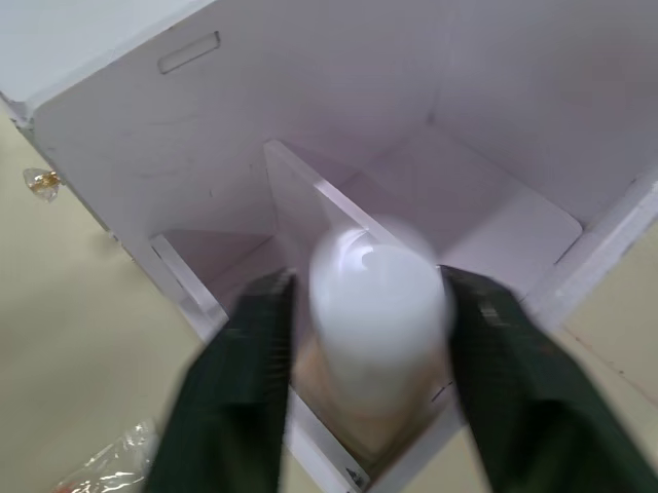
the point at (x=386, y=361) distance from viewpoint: 7.7 cm
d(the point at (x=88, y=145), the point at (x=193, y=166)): 3.3 cm
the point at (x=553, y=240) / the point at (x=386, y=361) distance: 16.8 cm
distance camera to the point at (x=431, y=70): 20.9 cm
